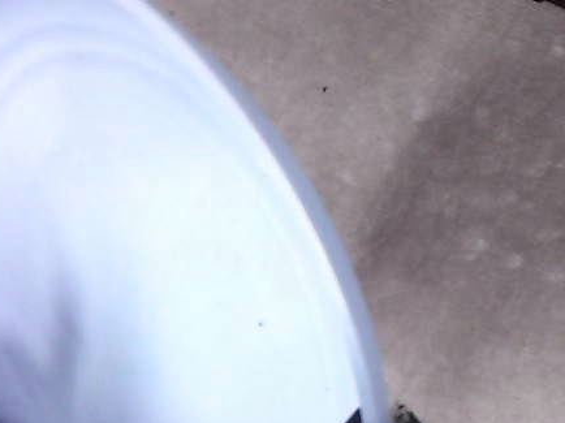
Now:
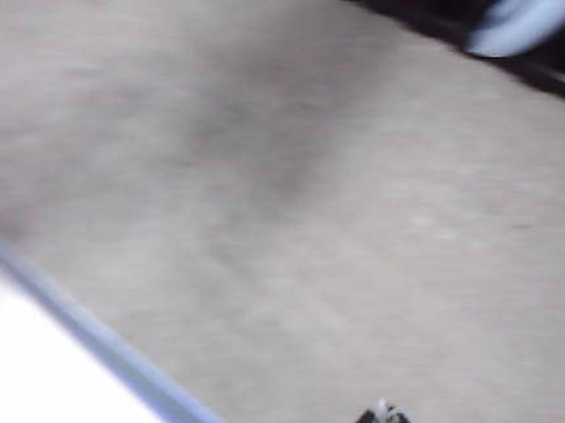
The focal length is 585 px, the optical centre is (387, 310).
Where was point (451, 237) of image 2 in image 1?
[521, 267]
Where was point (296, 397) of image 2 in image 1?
out of view
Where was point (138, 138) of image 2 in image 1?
hidden
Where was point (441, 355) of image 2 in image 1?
[515, 420]
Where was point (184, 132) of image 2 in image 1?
hidden
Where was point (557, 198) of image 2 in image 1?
out of view
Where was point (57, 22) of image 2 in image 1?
out of view
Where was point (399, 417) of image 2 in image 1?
on the gripper
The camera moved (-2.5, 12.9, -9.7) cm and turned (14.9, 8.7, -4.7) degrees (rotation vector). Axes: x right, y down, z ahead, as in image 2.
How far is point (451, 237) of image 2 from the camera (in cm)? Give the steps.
Match in image 1: (521, 267)
Lens distortion: small
Without the rotation = (521, 267) rotated by (-14.9, -8.7, 4.7) degrees = (428, 427)
Shift in y = 427 - 237 = 190 px
Pixels from centre = 427 - 310 = 117 px
Depth = (focal length × move down - pixels from centre × move ahead) / shift = (585 × 12.9 - 117 × (-9.7)) / 190 = (7546.5 - (-1134.9)) / 190 = 8681.4 / 190 = 45.7 cm
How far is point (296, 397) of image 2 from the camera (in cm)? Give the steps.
Match in image 1: out of view, so can't triangulate
Depth by eye ≈ 44.5 cm
